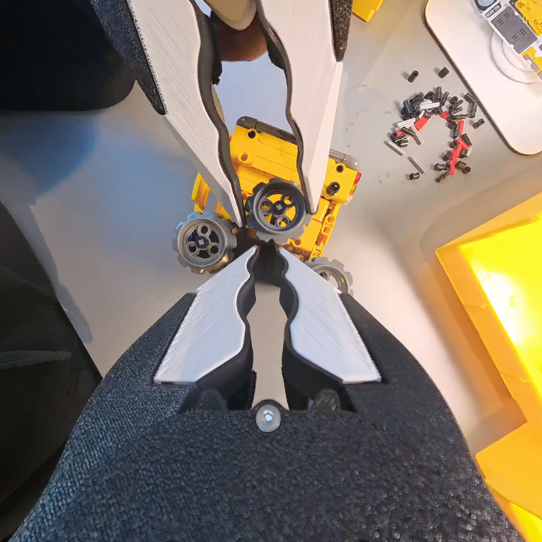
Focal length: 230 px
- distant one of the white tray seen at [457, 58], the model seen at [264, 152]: The white tray.
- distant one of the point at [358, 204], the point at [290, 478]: The point at [358, 204].
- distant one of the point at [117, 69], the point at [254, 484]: The point at [117, 69].
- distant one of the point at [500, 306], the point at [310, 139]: The point at [500, 306].
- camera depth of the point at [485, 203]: 26.8 cm.
